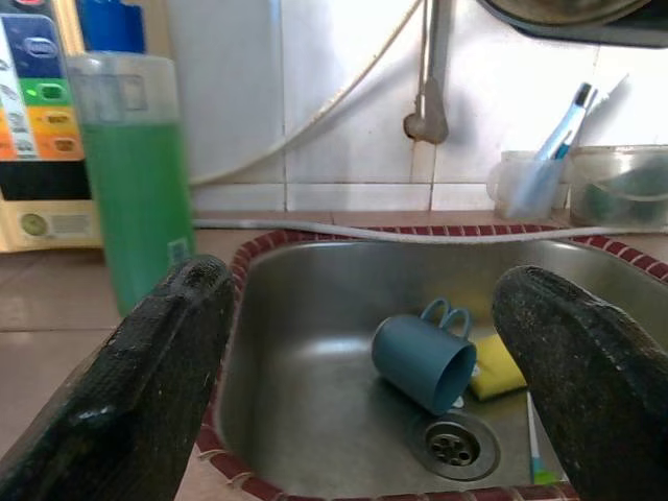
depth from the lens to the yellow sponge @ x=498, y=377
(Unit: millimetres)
457 millimeters
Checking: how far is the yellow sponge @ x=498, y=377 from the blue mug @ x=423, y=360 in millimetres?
103 millimeters
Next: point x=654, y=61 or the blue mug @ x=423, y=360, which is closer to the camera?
the blue mug @ x=423, y=360
